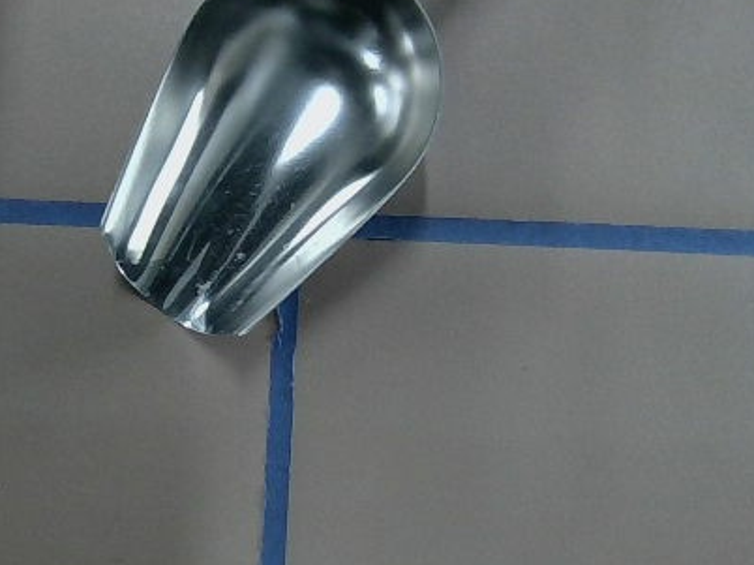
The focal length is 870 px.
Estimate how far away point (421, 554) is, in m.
0.35
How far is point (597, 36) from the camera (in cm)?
34.8
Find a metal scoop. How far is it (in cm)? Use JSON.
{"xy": [284, 143], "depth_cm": 33.1}
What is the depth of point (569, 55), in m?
0.35
